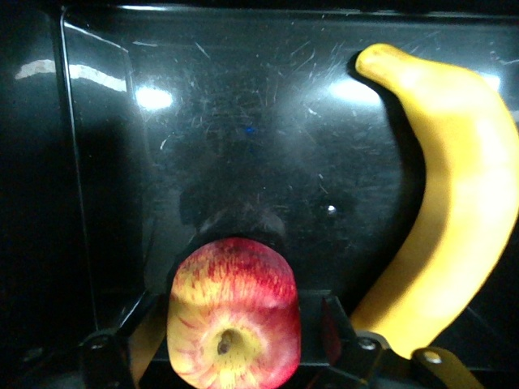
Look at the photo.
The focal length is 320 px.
Locate a banana and estimate the distance from the camera (m). x=454, y=203, 0.149 metres
Give the pixel coordinates of the apple. x=233, y=311
